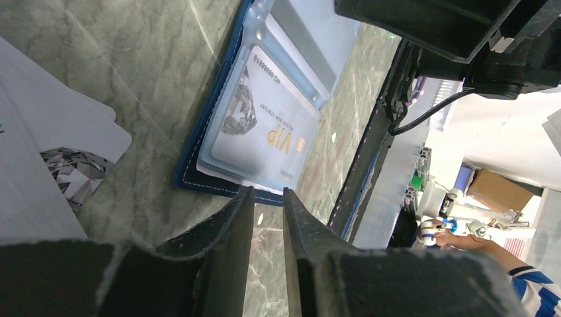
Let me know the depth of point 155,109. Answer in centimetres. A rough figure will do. Depth: 11 cm.
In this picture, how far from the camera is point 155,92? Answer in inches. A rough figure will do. Approximately 4 in.
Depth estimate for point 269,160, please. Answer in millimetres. The camera is 165 mm from point 269,160.
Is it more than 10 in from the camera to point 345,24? no
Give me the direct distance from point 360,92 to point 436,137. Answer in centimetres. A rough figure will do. Looks like 201 cm.
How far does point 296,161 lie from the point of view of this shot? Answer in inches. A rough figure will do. Depth: 7 in.
